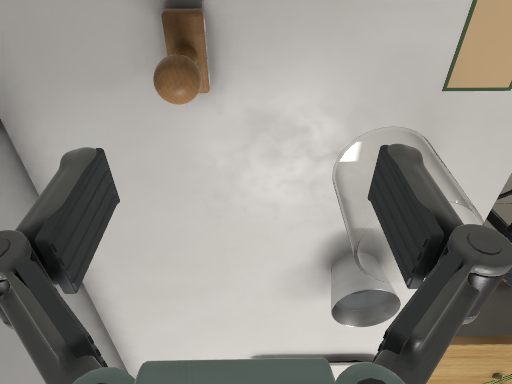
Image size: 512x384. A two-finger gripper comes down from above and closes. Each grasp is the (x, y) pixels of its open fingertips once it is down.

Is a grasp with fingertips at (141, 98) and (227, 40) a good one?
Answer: Yes

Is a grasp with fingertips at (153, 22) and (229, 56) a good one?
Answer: No

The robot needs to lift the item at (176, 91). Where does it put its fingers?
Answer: [[144, 53], [217, 86]]

